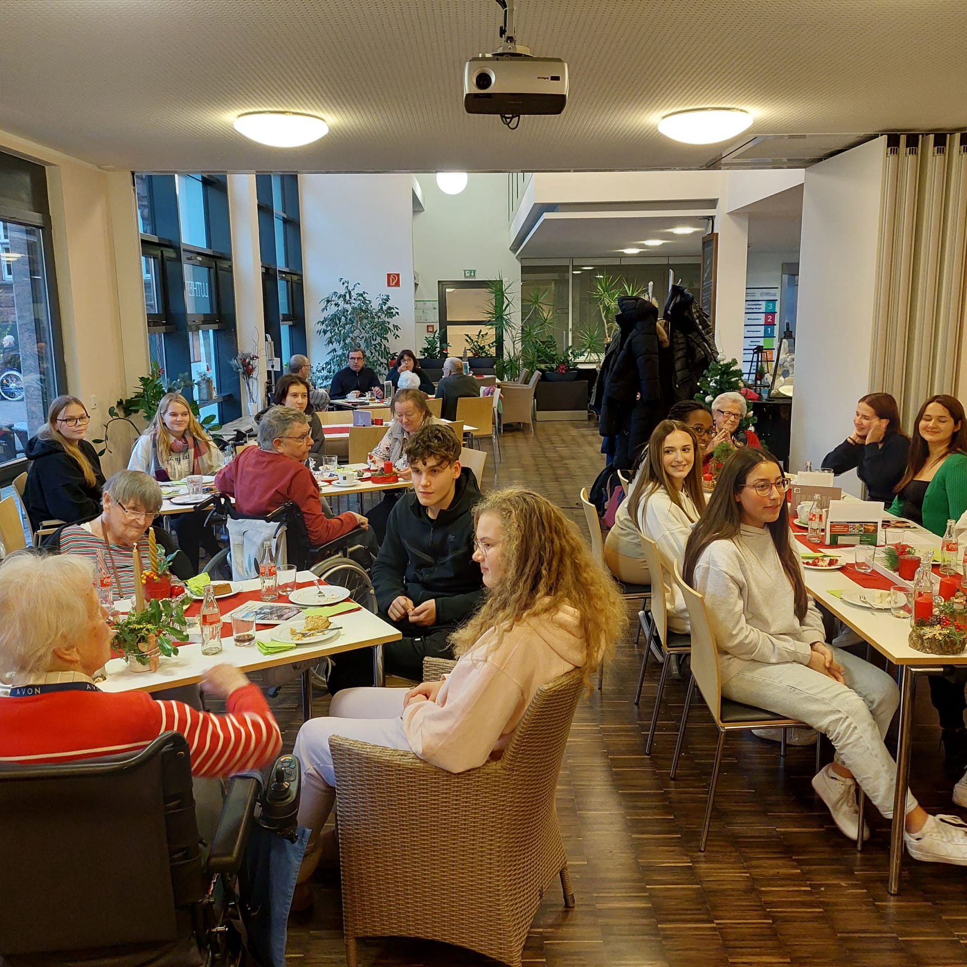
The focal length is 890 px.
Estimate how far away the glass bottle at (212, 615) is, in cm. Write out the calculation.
Edges: (209, 583), (212, 655)
True span ≈ 22.5 cm
Span in the image = √((212 − 209)² + (655 − 583)²) = 72 px
Depth = focal length × true span ÷ span in the image = 890 × 22.5 ÷ 72 = 278.1 cm
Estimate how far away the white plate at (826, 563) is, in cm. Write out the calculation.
Edges: (801, 560), (845, 564)
True span ≈ 18.6 cm
Span in the image = √((845 − 801)² + (564 − 560)²) = 44 px
Depth = focal length × true span ÷ span in the image = 890 × 18.6 ÷ 44 = 376.2 cm
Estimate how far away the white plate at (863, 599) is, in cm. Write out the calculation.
Edges: (840, 597), (891, 601)
True span ≈ 18.6 cm
Span in the image = √((891 − 840)² + (601 − 597)²) = 51 px
Depth = focal length × true span ÷ span in the image = 890 × 18.6 ÷ 51 = 324.6 cm
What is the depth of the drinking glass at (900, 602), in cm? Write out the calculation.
Edges: (902, 586), (901, 618)
True span ≈ 11.3 cm
Span in the image = √((902 − 901)² + (618 − 586)²) = 32 px
Depth = focal length × true span ÷ span in the image = 890 × 11.3 ÷ 32 = 314.3 cm
